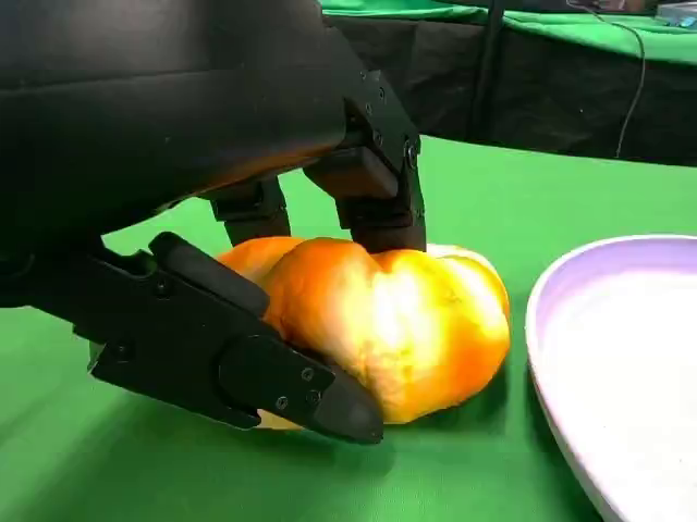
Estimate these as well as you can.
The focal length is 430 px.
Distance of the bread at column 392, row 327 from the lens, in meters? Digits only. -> 0.120
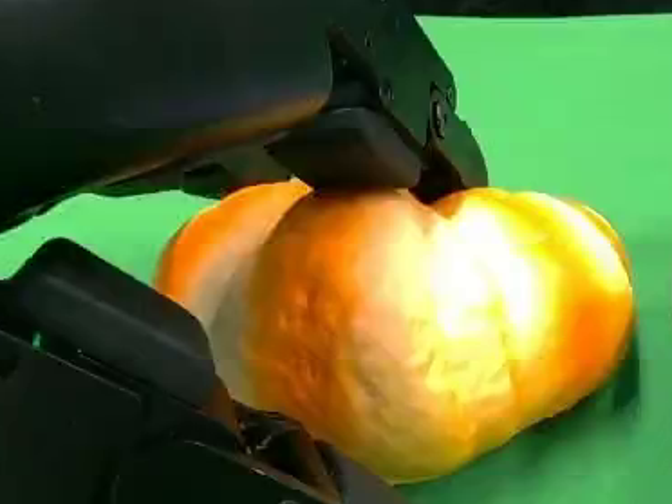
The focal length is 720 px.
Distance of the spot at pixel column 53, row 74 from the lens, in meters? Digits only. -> 0.066
